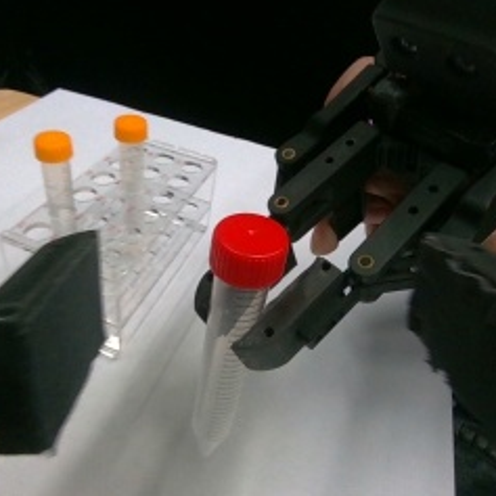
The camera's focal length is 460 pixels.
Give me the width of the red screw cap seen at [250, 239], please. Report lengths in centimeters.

2.0 cm.

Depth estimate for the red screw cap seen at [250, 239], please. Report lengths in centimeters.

12.2 cm.

